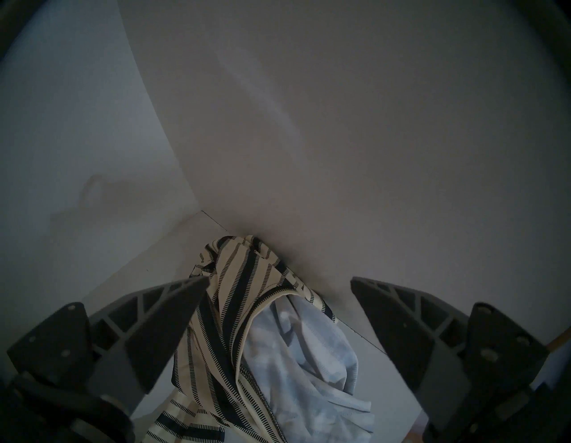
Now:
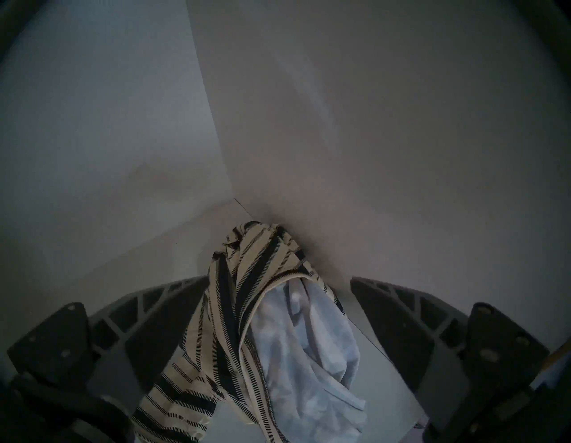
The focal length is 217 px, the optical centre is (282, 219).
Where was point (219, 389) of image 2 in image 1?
[224, 422]
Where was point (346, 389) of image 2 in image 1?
[350, 396]
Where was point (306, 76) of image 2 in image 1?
[261, 83]
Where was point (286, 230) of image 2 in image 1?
[261, 241]
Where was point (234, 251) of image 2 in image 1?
[211, 275]
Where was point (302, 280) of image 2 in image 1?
[288, 297]
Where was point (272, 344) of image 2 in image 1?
[269, 370]
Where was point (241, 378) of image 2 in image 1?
[244, 409]
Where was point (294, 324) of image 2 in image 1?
[288, 344]
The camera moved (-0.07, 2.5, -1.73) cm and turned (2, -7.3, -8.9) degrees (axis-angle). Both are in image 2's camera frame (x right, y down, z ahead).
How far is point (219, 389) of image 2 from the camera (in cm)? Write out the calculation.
In image 1: (224, 422)
Lens distortion: too large to triangulate
Depth ≈ 20.9 cm
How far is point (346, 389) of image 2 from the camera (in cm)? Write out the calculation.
In image 1: (350, 396)
Lens distortion: too large to triangulate
Depth ≈ 19.7 cm
